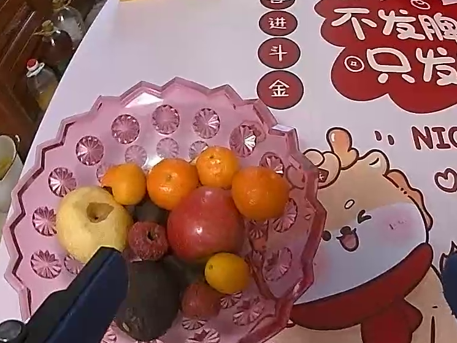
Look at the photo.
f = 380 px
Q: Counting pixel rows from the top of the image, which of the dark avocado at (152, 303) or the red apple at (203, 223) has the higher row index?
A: the dark avocado
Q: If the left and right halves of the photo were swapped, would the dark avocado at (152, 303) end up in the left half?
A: no
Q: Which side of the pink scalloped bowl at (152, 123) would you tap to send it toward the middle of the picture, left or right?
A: left
